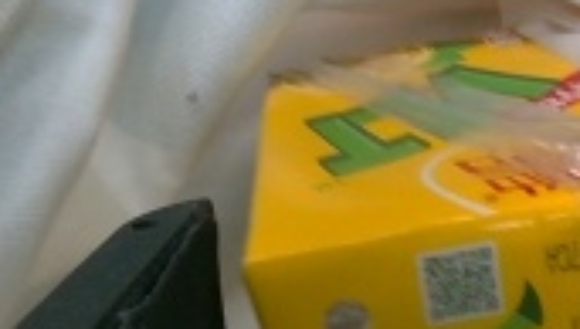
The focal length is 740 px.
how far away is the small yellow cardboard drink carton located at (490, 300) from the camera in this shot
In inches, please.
3.1 inches.
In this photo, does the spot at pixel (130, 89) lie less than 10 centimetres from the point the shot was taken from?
No.
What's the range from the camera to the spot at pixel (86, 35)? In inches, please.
5.4 inches.
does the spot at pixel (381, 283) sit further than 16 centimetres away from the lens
No.
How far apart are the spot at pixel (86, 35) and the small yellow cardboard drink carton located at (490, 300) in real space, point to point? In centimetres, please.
9.0 centimetres.
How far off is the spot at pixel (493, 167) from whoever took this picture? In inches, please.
3.5 inches.
